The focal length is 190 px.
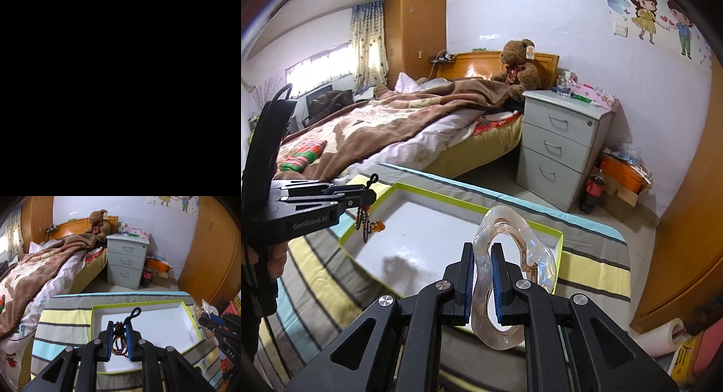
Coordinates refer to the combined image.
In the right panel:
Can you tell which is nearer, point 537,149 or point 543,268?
point 543,268

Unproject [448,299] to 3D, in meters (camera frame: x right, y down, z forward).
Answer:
(-0.014, 0.041, 0.071)

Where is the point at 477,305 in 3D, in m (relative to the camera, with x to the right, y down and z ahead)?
(-0.002, 0.055, 0.089)

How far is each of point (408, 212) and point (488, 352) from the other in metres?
0.24

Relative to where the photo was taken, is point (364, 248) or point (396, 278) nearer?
point (396, 278)

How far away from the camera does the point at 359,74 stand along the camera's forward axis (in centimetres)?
165.1

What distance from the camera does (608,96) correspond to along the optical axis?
2.335 ft

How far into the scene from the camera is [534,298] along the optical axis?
0.07 m

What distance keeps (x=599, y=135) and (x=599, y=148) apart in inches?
5.27

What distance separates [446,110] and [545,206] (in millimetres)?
738

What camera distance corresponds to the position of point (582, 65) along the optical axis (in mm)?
823

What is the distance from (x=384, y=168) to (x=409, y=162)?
0.20 metres

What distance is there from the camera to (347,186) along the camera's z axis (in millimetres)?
171

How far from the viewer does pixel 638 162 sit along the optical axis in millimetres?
805

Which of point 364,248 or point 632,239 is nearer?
point 364,248

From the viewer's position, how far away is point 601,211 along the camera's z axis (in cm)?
97.8

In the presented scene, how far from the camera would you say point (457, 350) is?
0.15 m

